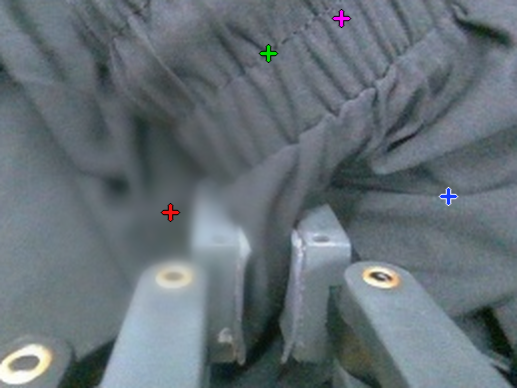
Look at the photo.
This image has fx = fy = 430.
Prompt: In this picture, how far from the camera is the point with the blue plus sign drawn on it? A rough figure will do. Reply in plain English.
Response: About 0.12 meters from the camera.

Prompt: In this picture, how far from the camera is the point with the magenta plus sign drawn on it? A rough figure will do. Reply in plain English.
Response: Roughly 0.12 meters.

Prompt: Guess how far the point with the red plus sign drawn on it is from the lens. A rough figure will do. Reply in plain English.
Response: Maybe 0.12 meters.

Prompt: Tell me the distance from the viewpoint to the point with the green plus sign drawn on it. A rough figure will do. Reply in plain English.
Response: 0.09 meters.

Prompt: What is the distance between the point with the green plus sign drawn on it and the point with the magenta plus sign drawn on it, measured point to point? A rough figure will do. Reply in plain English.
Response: That's roughly 0.04 meters.

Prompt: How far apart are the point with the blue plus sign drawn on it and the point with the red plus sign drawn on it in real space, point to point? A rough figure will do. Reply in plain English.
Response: Around 0.08 meters.

